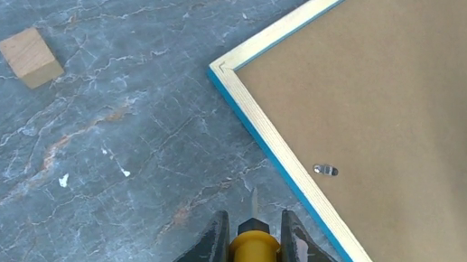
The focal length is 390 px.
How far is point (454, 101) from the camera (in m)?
0.39
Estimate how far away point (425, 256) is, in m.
0.36
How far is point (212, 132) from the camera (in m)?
0.34
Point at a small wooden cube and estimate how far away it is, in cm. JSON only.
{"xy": [31, 59], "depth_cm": 28.6}
